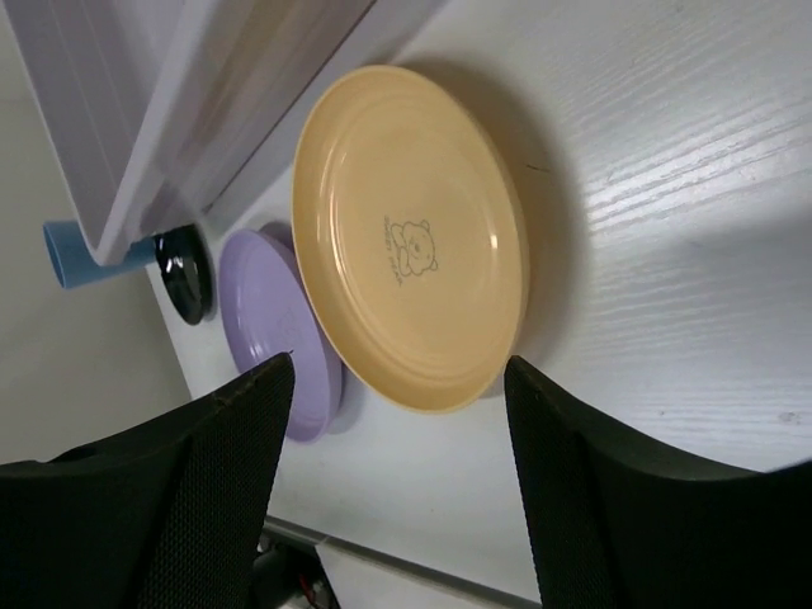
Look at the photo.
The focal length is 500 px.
Question: tcp to the yellow-orange plate seen at (410, 237) along the approach axis, how far
Give it in centimeters. Number only.
Answer: 14.3

Question: Given the gripper's current pointing direction, how far ahead of the fingertips is the lilac plate seen at (269, 320), in centimeters? Number only.
Answer: 21.7

Question: By how much, and which way, is the lilac plate seen at (269, 320) off to the side of the gripper, in centimeters?
Answer: left by 14.0

